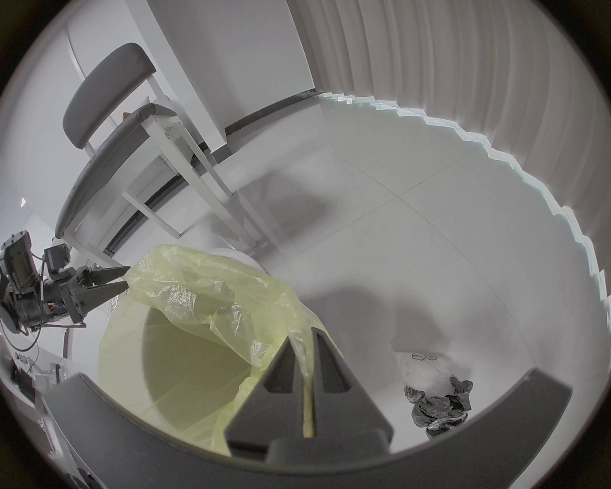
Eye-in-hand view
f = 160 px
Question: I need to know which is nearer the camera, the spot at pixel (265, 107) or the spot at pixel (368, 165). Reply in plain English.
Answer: That would be the spot at pixel (368, 165).

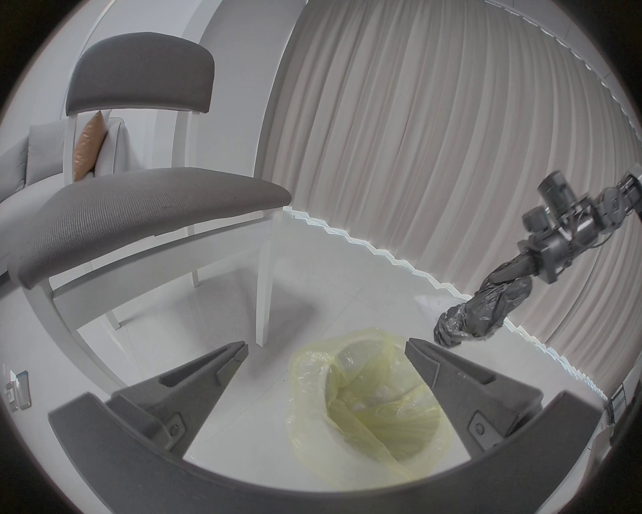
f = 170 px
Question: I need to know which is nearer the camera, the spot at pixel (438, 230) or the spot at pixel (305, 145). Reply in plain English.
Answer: That would be the spot at pixel (438, 230).

